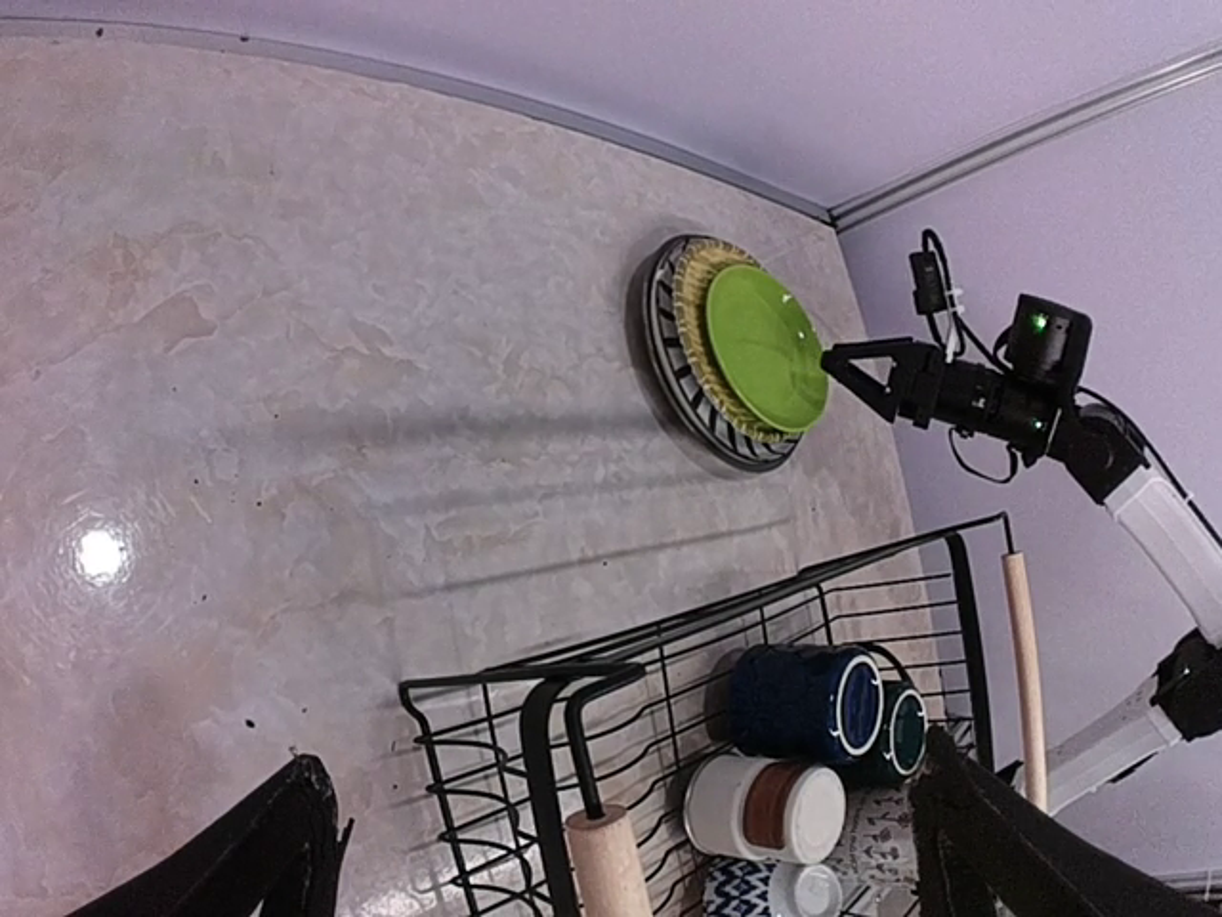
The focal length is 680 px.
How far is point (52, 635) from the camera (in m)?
0.218
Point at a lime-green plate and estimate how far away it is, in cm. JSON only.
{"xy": [760, 335], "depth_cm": 54.8}
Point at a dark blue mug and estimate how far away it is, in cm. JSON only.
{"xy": [804, 702], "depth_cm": 41.1}
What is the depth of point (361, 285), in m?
0.365
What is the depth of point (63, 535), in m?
0.231
